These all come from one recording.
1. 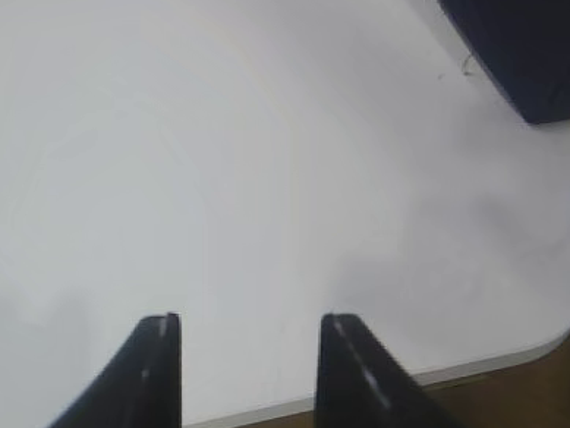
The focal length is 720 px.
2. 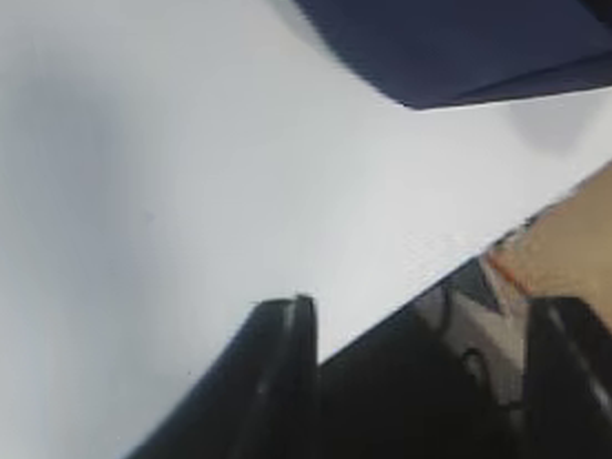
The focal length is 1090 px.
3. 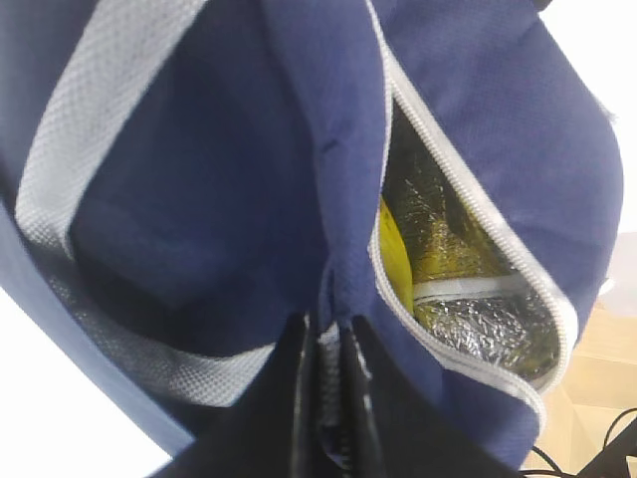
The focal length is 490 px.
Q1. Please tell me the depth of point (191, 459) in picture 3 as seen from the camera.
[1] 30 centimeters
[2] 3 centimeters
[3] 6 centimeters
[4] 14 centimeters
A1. 3

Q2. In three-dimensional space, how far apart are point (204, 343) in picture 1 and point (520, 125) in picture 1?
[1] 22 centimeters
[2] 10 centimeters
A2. 1

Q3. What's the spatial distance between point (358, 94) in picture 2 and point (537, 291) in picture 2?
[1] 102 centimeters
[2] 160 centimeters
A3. 1

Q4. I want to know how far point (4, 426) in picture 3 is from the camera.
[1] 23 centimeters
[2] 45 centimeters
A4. 1

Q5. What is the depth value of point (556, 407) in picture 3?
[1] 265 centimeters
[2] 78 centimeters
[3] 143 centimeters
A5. 3

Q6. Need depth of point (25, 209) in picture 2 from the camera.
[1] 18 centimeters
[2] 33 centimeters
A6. 2

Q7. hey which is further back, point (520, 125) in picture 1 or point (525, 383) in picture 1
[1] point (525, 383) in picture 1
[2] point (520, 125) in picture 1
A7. 2

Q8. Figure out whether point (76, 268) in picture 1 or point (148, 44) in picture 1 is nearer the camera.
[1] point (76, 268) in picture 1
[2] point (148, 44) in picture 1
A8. 1

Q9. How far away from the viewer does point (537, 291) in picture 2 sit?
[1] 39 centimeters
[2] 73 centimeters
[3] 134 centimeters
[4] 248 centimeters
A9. 3

